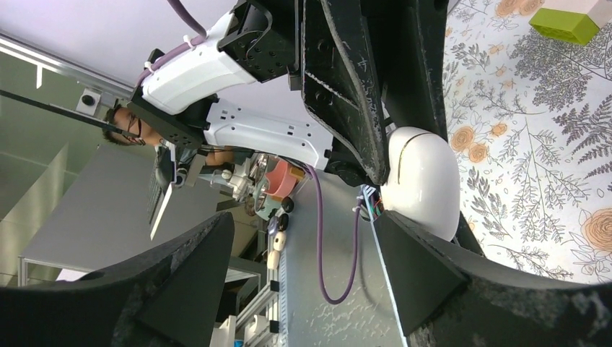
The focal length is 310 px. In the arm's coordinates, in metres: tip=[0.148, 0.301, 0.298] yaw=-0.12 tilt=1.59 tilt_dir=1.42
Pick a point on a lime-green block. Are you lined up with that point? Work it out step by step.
Lime-green block: pixel (570, 27)
Spot straight below the gripper: (610, 319)
Gap right in the image ~ 0.129 m, after correcting for the viewing angle (in raw pixels, the point is left of the landing spot)
Gap up in the image ~ 0.263 m
Image right, in the arm's axes = (cos(yaw), sin(yaw)) = (cos(-0.12), sin(-0.12)) = (0.993, -0.120)
Image up, in the arm's axes = (-sin(yaw), cos(yaw)) = (0.120, 0.993)
Move = gap right * image right + gap up * image up = 0.129 * (0.993, -0.120) + 0.263 * (0.120, 0.993) = (0.160, 0.246) m
Target = tip + move = (0.148, 0.301) + (0.160, 0.246) = (0.308, 0.547) m
Distance to move = sqrt(0.160**2 + 0.246**2) = 0.293 m
Lined up (within 0.02 m)? 0.293 >= 0.02, so no
